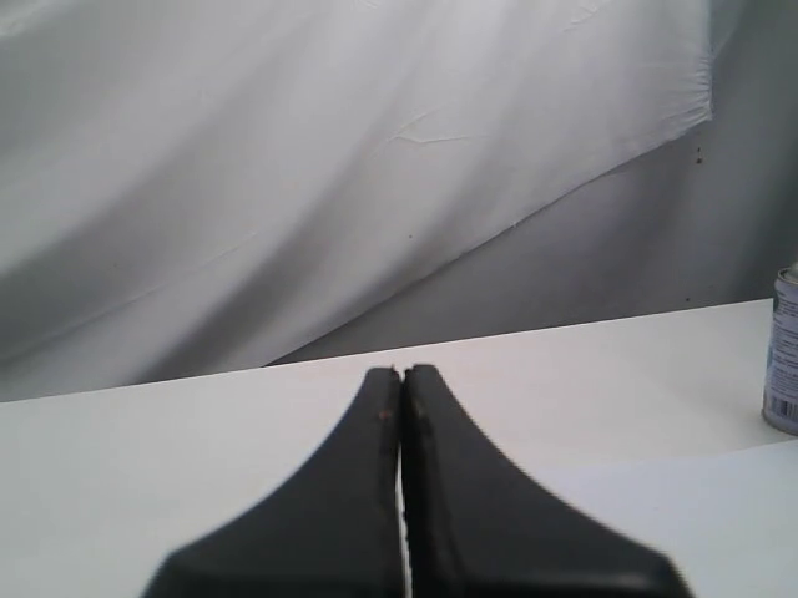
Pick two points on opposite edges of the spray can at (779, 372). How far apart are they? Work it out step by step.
Actual span ≈ 13.5 cm
Edge pixels: (779, 272), (779, 430)
Span in pixels = 430 − 272 = 158 px
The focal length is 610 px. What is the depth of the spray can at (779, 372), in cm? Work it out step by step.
Depth = focal length × actual span / span in pixels = 610 × 13.5 / 158 = 52.1 cm
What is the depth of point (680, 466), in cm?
48.4
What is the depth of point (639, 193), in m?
1.033
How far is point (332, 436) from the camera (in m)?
0.089
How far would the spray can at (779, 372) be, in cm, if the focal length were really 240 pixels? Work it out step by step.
Depth = focal length × actual span / span in pixels = 240 × 13.5 / 158 = 20.5 cm
